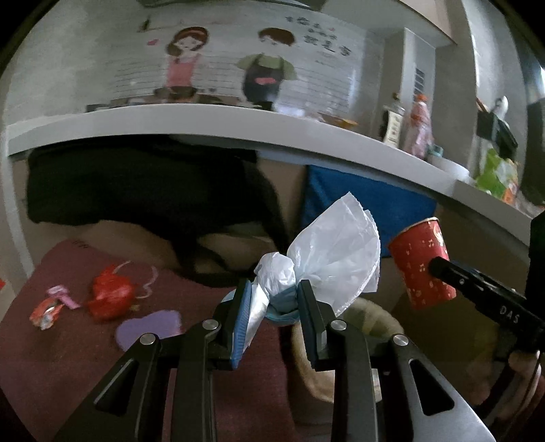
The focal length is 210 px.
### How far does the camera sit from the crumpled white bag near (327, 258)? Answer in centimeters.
12.5 centimeters

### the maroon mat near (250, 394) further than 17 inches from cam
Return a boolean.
false

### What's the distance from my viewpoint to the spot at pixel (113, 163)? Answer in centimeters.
29.4 centimeters

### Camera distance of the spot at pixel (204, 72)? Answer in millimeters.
681 millimeters

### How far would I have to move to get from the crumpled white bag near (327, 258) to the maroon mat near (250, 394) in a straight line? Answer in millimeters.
236 millimeters

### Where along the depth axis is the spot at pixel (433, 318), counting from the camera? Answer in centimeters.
40.7 centimeters

